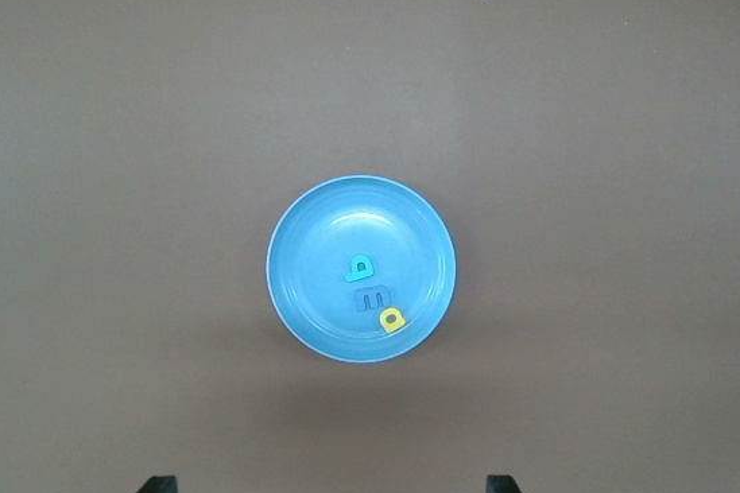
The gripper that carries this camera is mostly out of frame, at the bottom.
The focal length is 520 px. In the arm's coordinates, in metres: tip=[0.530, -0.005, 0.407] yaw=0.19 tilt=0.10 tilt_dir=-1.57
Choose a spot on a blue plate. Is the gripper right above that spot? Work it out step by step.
Blue plate: at (360, 256)
Where the gripper would land: (364, 278)
Gap right in the image: about -0.004 m
Gap up in the image: about 0.023 m
Image right, in the arm's axes = (cos(yaw), sin(yaw)) = (cos(0.19), sin(0.19)) = (0.982, 0.189)
Image up, in the arm's axes = (-sin(yaw), cos(yaw)) = (-0.189, 0.982)
Move = gap right * image right + gap up * image up = -0.004 * (0.982, 0.189) + 0.023 * (-0.189, 0.982) = (-0.008, 0.022) m
Target = tip + move = (0.530, -0.005) + (-0.008, 0.022) = (0.522, 0.017) m
Length of the move = sqrt((-0.008)^2 + 0.022^2) = 0.023 m
Lined up (within 0.02 m)? 0.023 >= 0.02, so no
